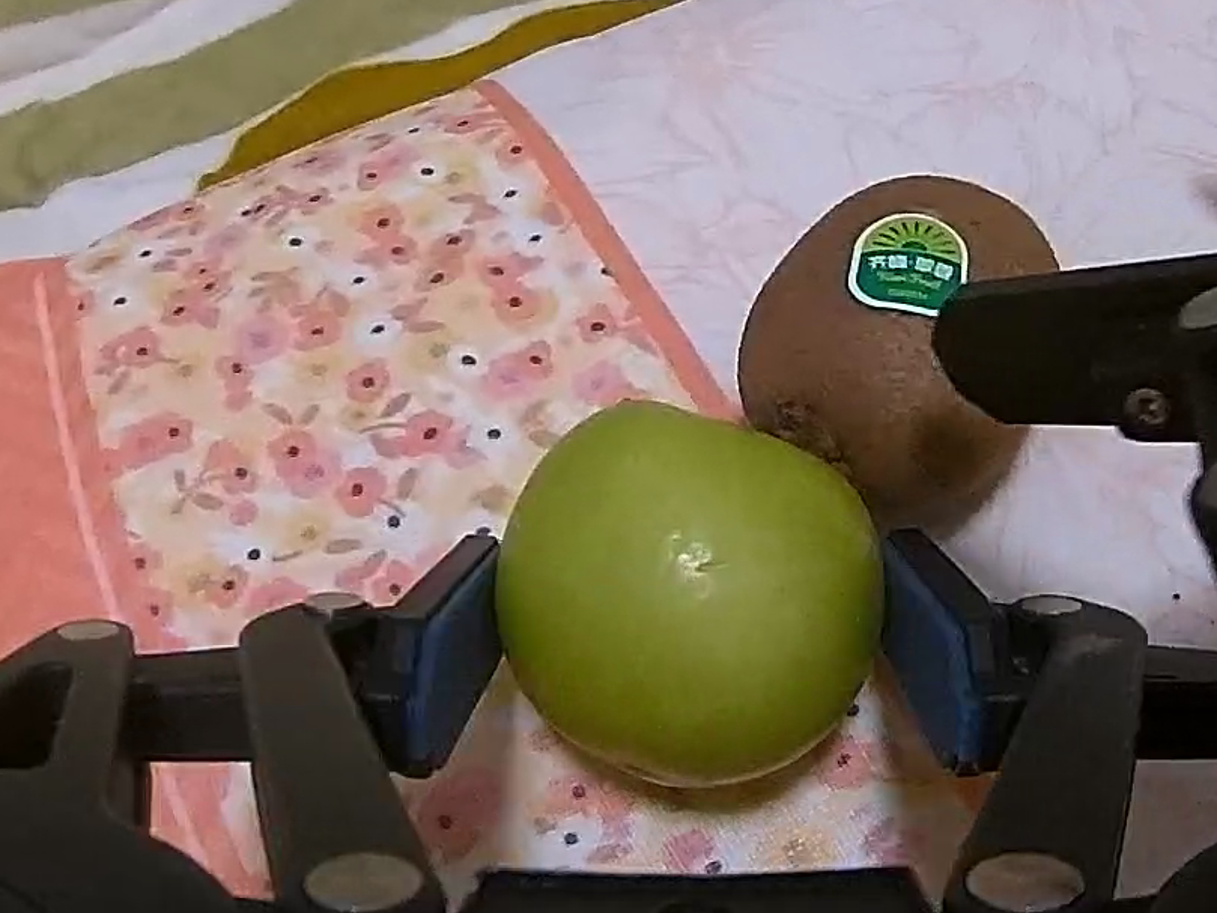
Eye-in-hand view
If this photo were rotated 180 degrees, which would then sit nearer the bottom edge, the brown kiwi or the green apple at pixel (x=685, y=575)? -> the brown kiwi
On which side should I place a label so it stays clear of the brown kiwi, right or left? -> left
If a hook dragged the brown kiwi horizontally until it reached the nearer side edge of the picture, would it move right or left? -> right
